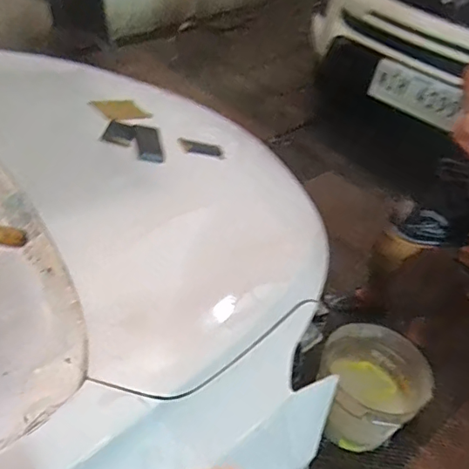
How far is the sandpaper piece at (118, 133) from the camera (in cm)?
120.2
